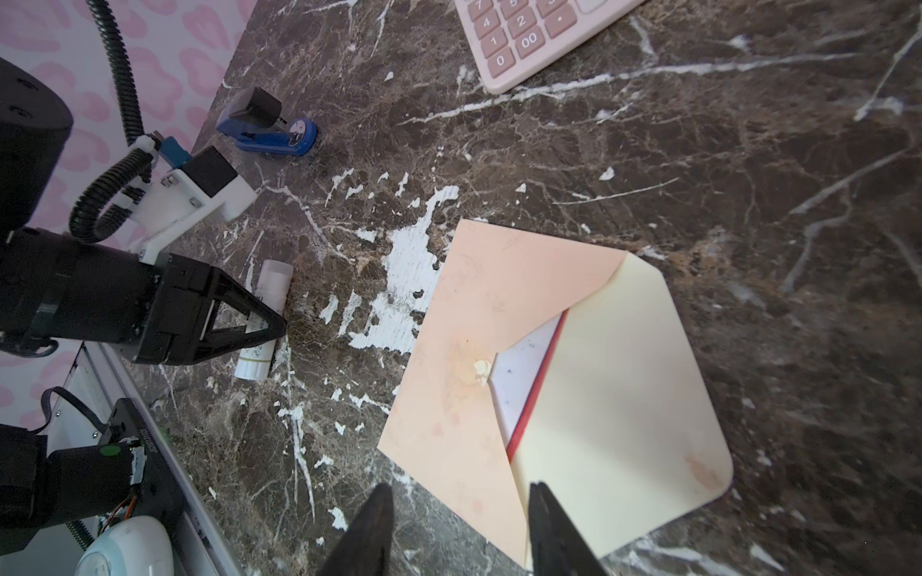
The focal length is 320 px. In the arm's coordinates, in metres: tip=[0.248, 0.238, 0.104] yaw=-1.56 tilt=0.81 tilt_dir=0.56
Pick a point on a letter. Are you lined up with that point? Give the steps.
Letter: at (524, 368)
Spot straight below the gripper: (538, 418)
Error right in the picture ~ -0.009 m
Error up in the picture ~ 0.025 m
Picture right, in the arm's axes = (cos(yaw), sin(yaw)) = (cos(-1.56), sin(-1.56)) = (0.011, -1.000)
Picture up, in the arm's axes = (-sin(yaw), cos(yaw)) = (1.000, 0.011)
Move = error right * picture right + error up * picture up = -0.009 * (0.011, -1.000) + 0.025 * (1.000, 0.011) = (0.025, 0.009) m
New position = tip + move = (0.248, 0.238) + (0.025, 0.009) = (0.273, 0.247) m
Distance to move = sqrt(0.025**2 + 0.009**2) = 0.027 m
Lined up (within 0.02 m)? 0.027 >= 0.02, so no
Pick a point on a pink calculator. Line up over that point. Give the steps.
Pink calculator: at (524, 35)
Spot straight below the gripper: (538, 418)
Error right in the picture ~ 0.003 m
Error up in the picture ~ 0.235 m
Picture right, in the arm's axes = (cos(yaw), sin(yaw)) = (cos(-1.56), sin(-1.56)) = (0.011, -1.000)
Picture up, in the arm's axes = (-sin(yaw), cos(yaw)) = (1.000, 0.011)
Move = error right * picture right + error up * picture up = 0.003 * (0.011, -1.000) + 0.235 * (1.000, 0.011) = (0.235, 0.000) m
New position = tip + move = (0.248, 0.238) + (0.235, 0.000) = (0.483, 0.238) m
Distance to move = sqrt(0.235**2 + 0.000**2) = 0.235 m
Lined up already (within 0.02 m)? 0.235 >= 0.02, so no
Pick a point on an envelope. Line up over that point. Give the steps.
Envelope: at (464, 308)
Spot straight below the gripper: (538, 418)
Error right in the picture ~ -0.047 m
Error up in the picture ~ 0.061 m
Picture right, in the arm's axes = (cos(yaw), sin(yaw)) = (cos(-1.56), sin(-1.56)) = (0.011, -1.000)
Picture up, in the arm's axes = (-sin(yaw), cos(yaw)) = (1.000, 0.011)
Move = error right * picture right + error up * picture up = -0.047 * (0.011, -1.000) + 0.061 * (1.000, 0.011) = (0.060, 0.048) m
New position = tip + move = (0.248, 0.238) + (0.060, 0.048) = (0.308, 0.286) m
Distance to move = sqrt(0.060**2 + 0.048**2) = 0.077 m
Lined up already (within 0.02 m)? 0.077 >= 0.02, so no
